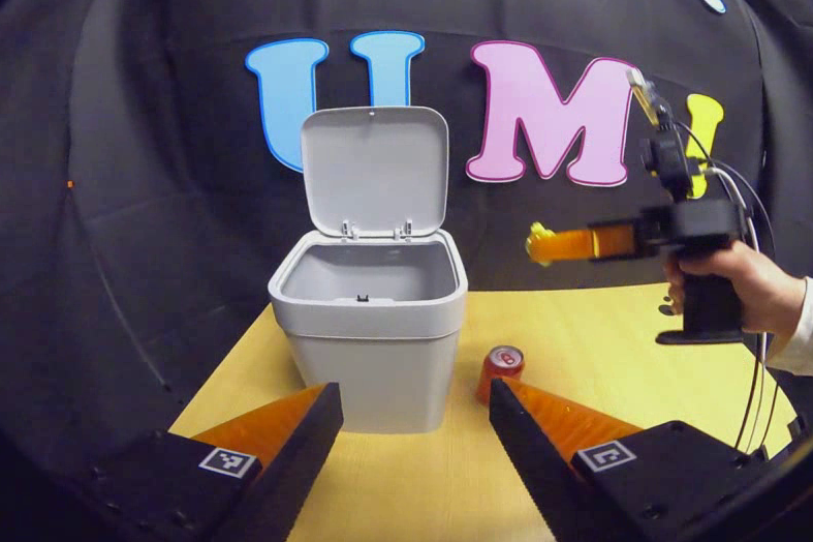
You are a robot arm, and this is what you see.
Could a parallel gripper set to 12 centimetres close around the lid at (373, 147)?
no
